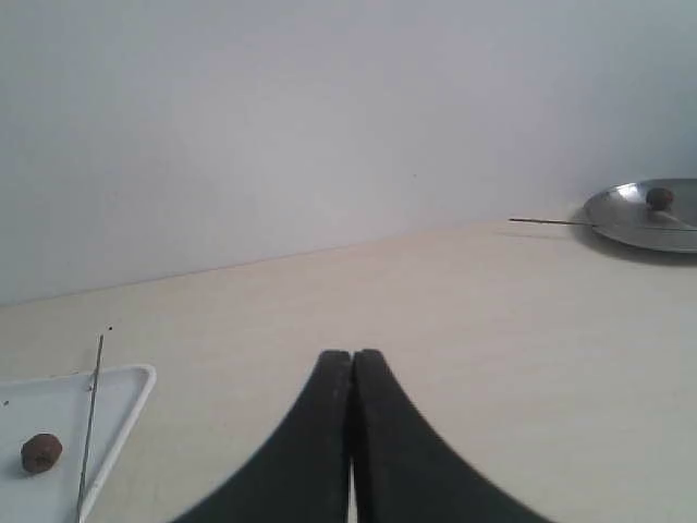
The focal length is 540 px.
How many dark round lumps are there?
There are two dark round lumps.
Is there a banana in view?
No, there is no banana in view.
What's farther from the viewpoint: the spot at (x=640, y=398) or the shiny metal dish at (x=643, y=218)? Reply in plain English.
The shiny metal dish at (x=643, y=218) lies farther out.
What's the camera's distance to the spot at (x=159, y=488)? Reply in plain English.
0.380m, roughly.
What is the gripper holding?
The gripper isn't holding anything.
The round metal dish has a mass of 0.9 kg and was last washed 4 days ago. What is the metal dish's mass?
The metal dish's mass is 0.9 kg.
